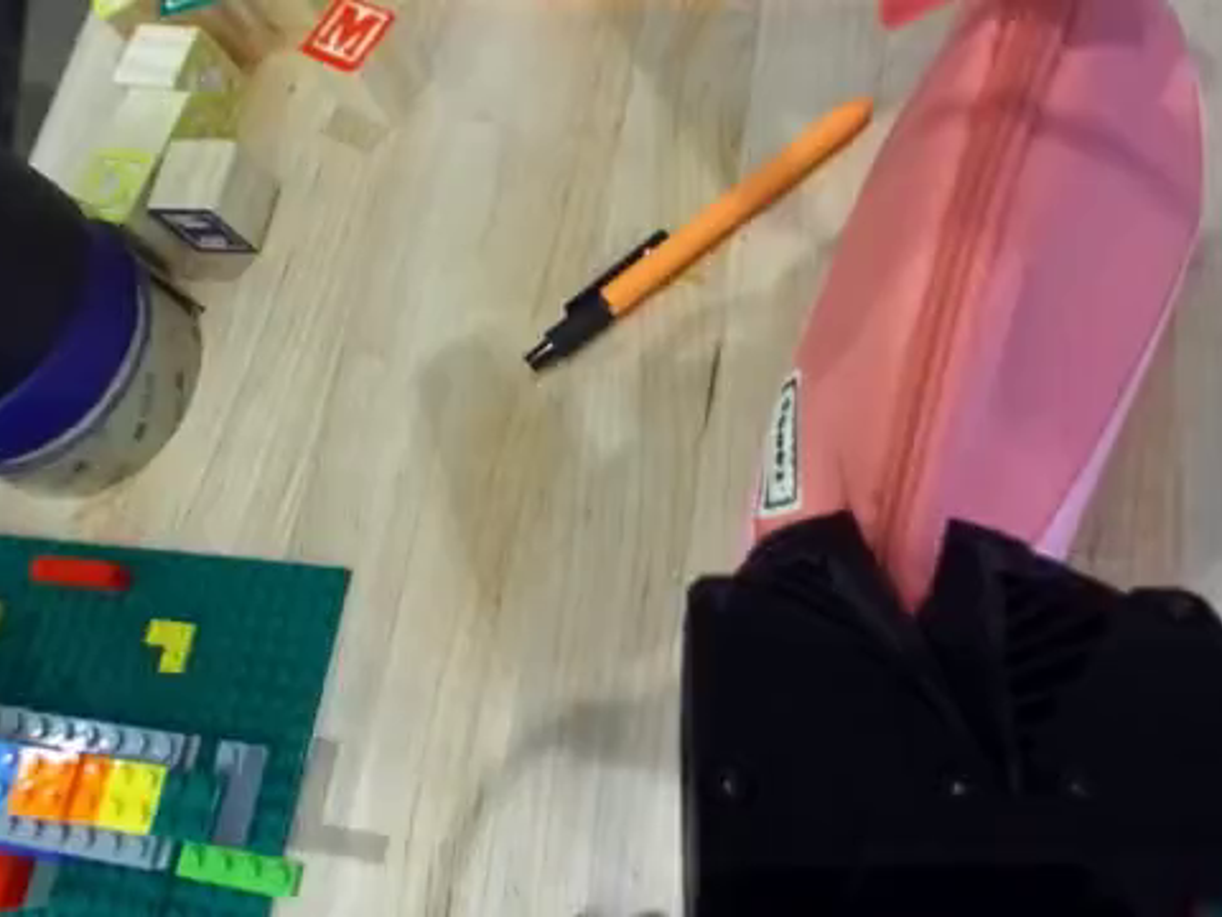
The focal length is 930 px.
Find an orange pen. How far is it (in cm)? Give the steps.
Position in the image: (696, 235)
Edges: (525, 362), (871, 102)
Apparent size = √((871 − 525)² + (362 − 102)²) = 433 px
Physical size ≈ 14.5 cm
Distance from the camera = focal length × physical size ÷ apparent size = 930 × 14.5 ÷ 433 = 31.1 cm
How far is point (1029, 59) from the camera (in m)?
0.205
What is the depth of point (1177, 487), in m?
0.256
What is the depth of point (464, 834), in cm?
26.7
